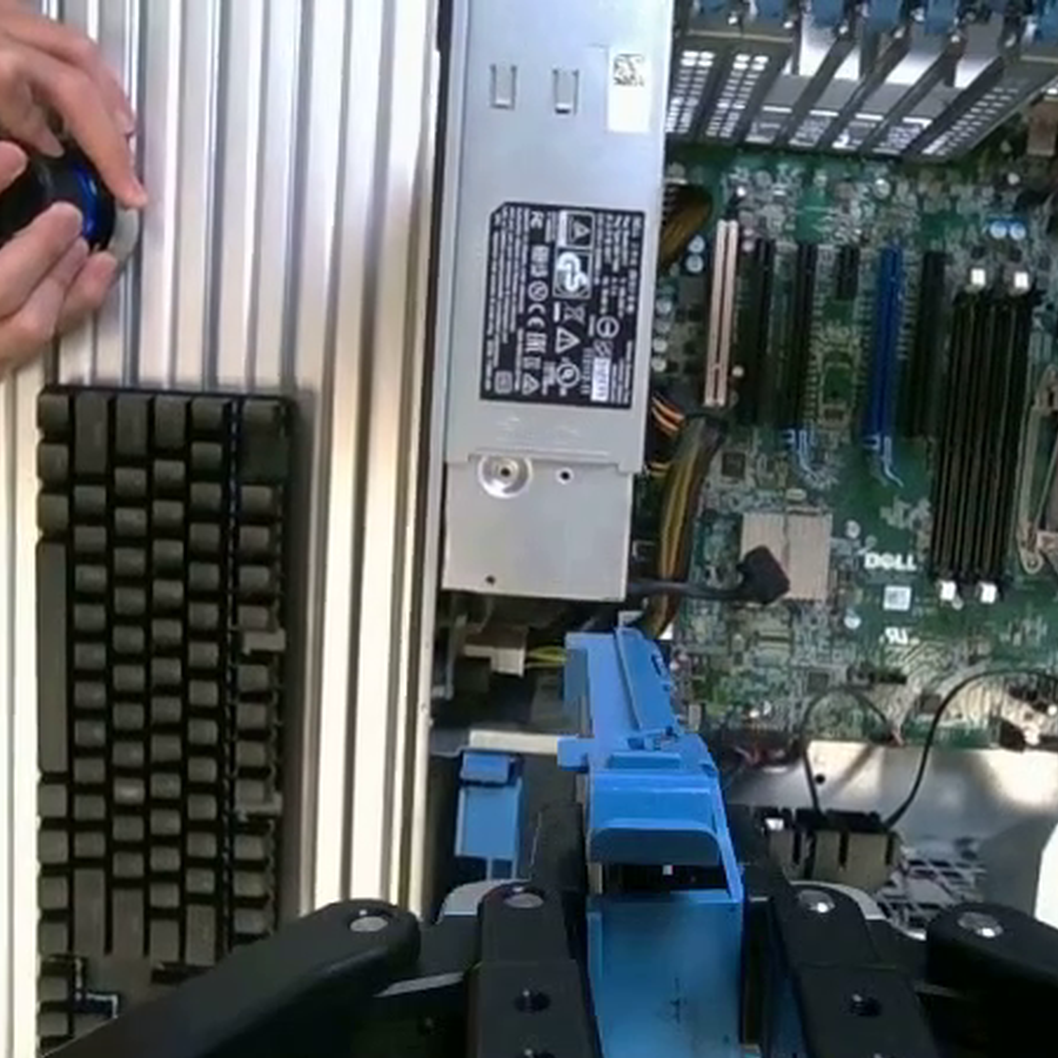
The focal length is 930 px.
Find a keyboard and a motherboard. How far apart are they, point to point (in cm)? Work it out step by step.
Keyboard: pixel (161, 483), depth ≈ 44.1 cm
Motherboard: pixel (995, 457), depth ≈ 45.8 cm
Offset in the image plane ≈ 40.8 cm
Depth offset = 45.8 - 44.1 = 1.7 cm
Straight-line distance = sqrt(offset in the image plane^2 + depth offset^2) = sqrt(40.8^2 + 1.7^2) = 40.8 cm
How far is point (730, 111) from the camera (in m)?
0.40
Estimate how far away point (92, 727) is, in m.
0.45
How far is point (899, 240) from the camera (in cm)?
45.0
